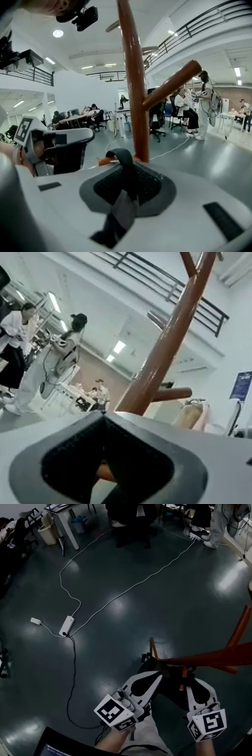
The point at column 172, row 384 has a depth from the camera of 14.3 feet.
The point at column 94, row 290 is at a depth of 9.5 feet.
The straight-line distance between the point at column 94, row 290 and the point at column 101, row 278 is 1.1 feet.
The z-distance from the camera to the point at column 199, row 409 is 6.9 feet.
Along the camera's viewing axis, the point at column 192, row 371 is 12.1 feet out.
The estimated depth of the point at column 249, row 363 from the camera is 7.3 feet.
